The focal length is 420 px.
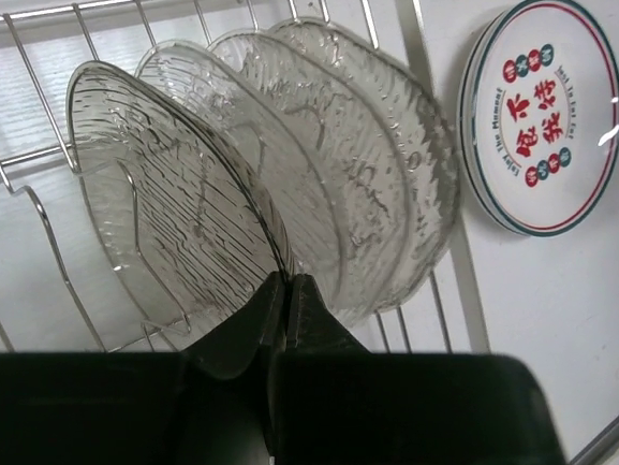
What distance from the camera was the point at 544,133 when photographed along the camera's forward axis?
1.253ft

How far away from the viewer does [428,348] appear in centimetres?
36.7

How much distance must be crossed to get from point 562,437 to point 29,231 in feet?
1.824

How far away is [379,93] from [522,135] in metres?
0.262

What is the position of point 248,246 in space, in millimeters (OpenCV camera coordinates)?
(-24, 6, 166)

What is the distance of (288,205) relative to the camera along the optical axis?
0.163 meters

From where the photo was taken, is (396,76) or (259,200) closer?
(259,200)

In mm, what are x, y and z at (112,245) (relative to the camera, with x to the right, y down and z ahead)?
(-106, 7, 224)

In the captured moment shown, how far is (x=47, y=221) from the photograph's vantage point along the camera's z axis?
0.743ft

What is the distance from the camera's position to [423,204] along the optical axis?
0.554 ft

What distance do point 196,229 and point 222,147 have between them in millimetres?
54

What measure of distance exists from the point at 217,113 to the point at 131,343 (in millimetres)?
157

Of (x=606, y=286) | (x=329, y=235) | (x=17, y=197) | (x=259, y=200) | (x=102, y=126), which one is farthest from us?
(x=606, y=286)

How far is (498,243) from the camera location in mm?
394

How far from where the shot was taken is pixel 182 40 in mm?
247

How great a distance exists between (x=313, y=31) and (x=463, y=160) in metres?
0.205

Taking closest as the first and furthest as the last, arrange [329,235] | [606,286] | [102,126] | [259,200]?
[259,200]
[329,235]
[102,126]
[606,286]

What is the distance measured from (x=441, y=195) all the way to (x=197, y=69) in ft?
0.363

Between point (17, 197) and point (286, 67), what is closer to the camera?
point (286, 67)

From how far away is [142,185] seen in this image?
0.190m

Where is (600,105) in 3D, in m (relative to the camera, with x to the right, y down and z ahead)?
(0.277, -0.121, 0.401)

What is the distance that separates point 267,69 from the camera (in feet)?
0.590
